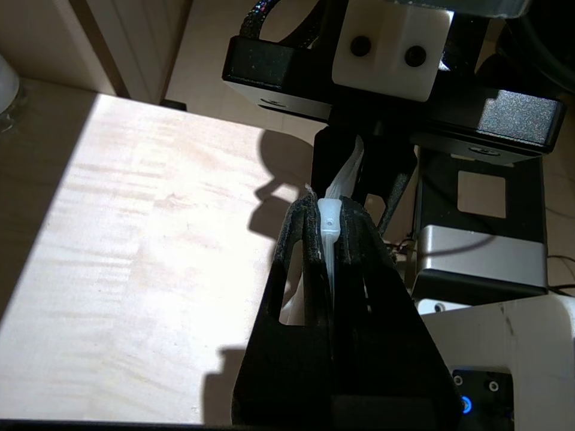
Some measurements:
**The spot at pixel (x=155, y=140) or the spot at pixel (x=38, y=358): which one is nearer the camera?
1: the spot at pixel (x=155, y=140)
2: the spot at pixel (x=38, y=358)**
2: the spot at pixel (x=38, y=358)

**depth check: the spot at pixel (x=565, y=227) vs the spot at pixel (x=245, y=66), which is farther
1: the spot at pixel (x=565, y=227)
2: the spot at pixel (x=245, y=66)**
1: the spot at pixel (x=565, y=227)

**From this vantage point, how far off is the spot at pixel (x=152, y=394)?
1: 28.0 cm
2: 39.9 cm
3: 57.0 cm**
1: 28.0 cm

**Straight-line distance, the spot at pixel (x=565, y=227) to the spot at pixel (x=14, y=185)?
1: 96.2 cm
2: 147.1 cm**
2: 147.1 cm

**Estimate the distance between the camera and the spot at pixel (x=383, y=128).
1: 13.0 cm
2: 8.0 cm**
1: 13.0 cm

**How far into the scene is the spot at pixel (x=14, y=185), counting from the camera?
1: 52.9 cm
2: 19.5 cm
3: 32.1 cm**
3: 32.1 cm

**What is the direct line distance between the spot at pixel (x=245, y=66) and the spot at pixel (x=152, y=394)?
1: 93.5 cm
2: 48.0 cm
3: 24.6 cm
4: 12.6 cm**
3: 24.6 cm

